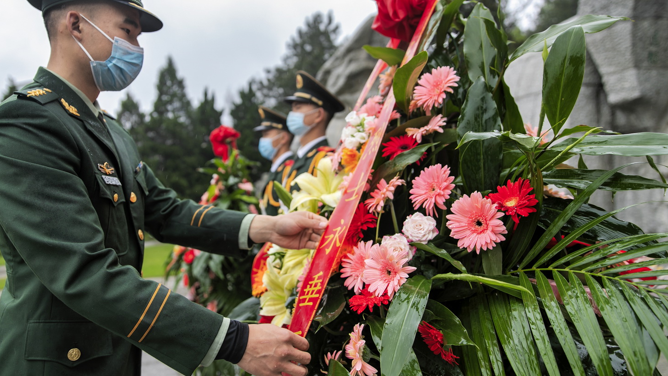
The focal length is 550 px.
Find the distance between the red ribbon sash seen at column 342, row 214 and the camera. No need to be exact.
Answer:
It's about 1.09 m away.
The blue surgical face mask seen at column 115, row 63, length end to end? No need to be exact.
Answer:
That's around 0.19 m.
